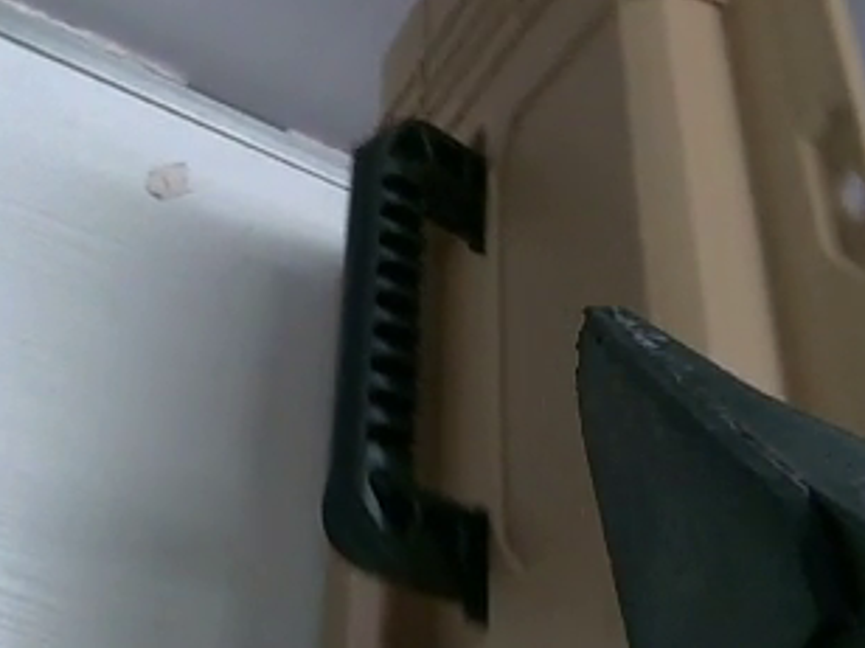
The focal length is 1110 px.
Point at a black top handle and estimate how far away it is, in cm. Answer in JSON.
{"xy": [400, 531], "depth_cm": 28.2}
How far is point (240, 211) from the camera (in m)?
0.69
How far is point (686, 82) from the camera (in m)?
0.28
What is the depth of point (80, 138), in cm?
66.8
